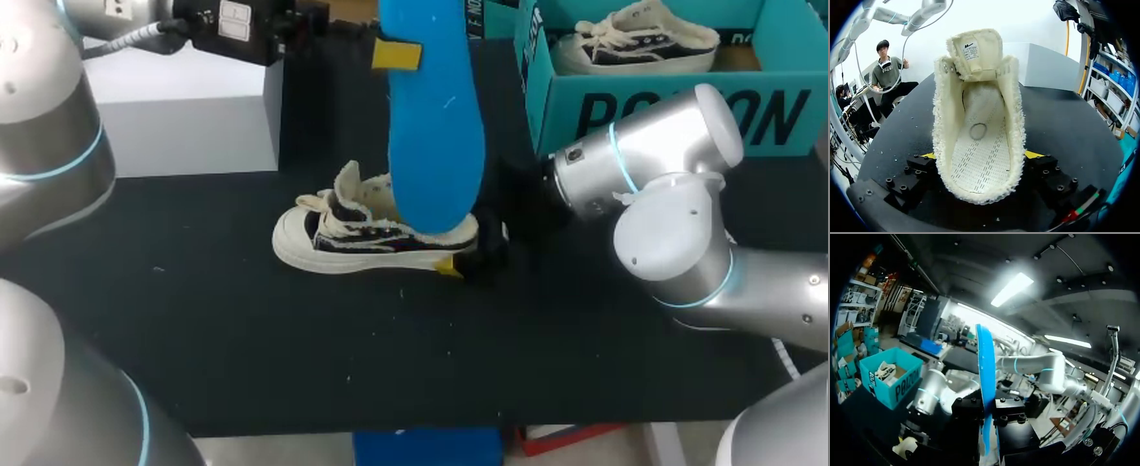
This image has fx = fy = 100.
Depth of the spot at 937,402 from the viewer (mm)? Roughly is fine.
Answer:
about 353 millimetres
Which has the larger depth value, the spot at 1049,381 or the spot at 1021,270?
Answer:
the spot at 1021,270
how far away is the spot at 955,283 from the camera in this shot
Give it in mm. Roughly is fine.
Answer:
about 3810 millimetres
Give the 3D distance separating the spot at 931,370 and the spot at 955,283. Give it in mm. Roughly is fine.
Answer:
about 4902 millimetres
Is the spot at 931,370 less than 200 millimetres away from where the picture was taken? (yes/no)
Answer:
no
Give me the depth of the spot at 1022,292. Give it in mm. Roughly is fine.
Answer:
about 2711 millimetres
depth of the spot at 1057,369
Give it in mm. Roughly is fine.
Answer:
about 366 millimetres
